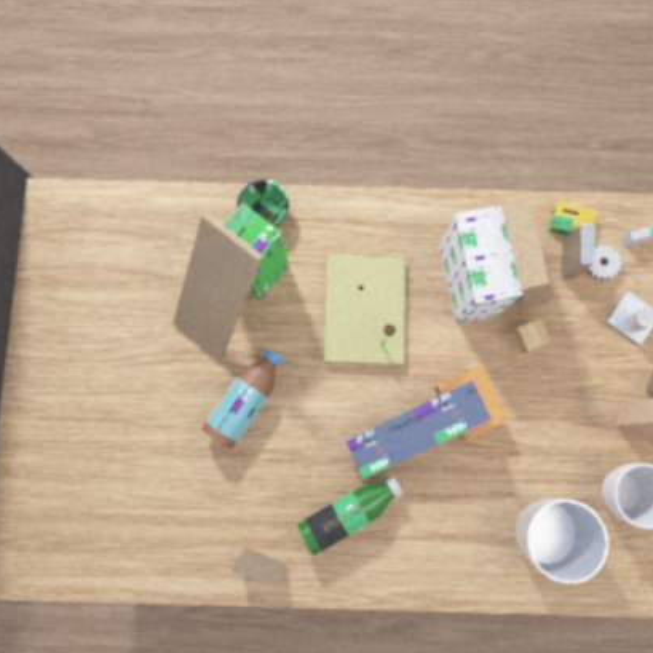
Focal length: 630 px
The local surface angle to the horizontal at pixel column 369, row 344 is 0 degrees.
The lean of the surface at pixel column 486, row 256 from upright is 90 degrees.
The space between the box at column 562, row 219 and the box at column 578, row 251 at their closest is 0.9 centimetres.
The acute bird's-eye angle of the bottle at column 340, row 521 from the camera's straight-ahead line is 65 degrees.
